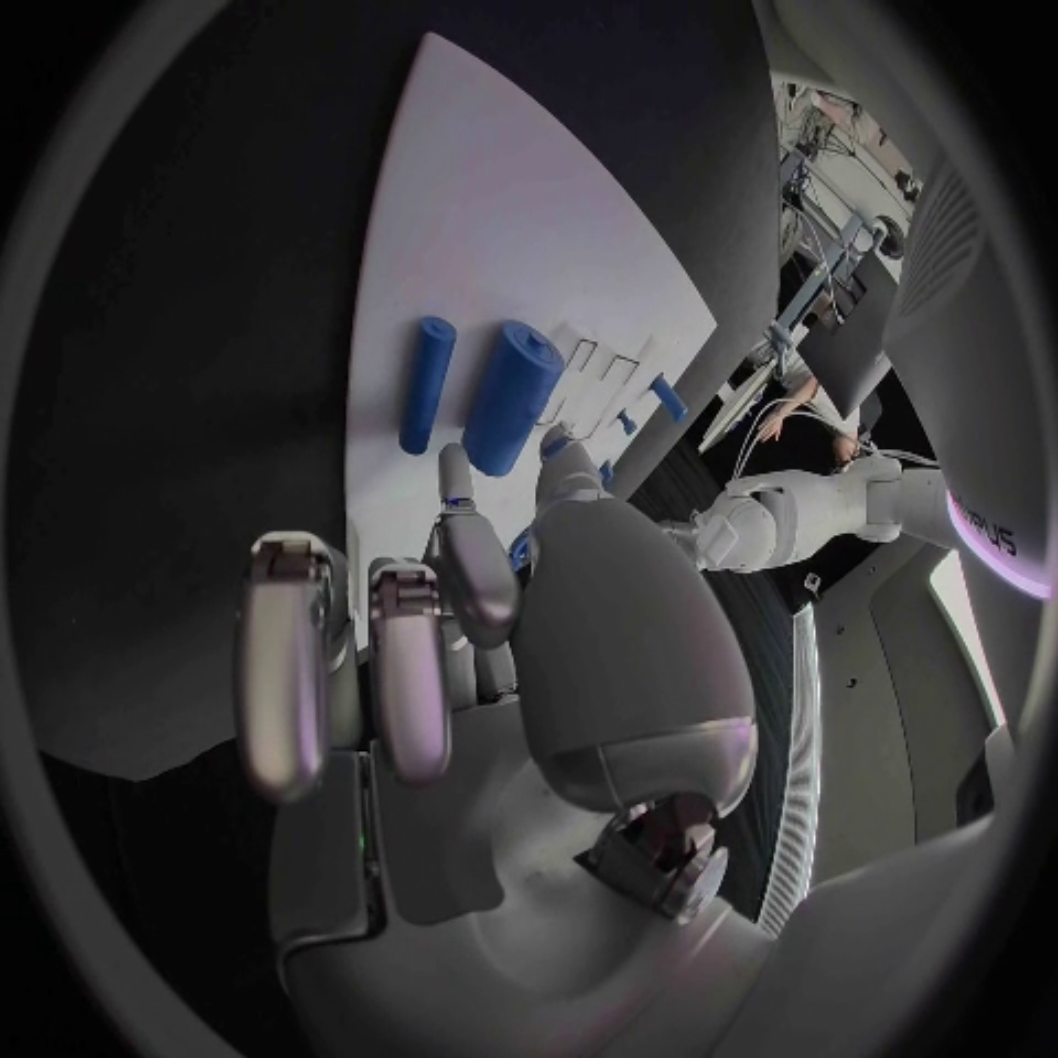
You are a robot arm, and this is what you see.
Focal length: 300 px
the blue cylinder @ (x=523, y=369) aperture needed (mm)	32
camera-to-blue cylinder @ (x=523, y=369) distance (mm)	118
